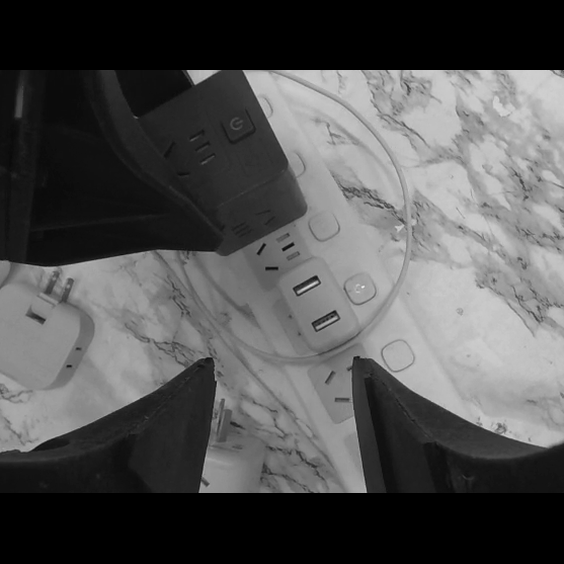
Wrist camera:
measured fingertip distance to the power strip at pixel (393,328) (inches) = 4.7
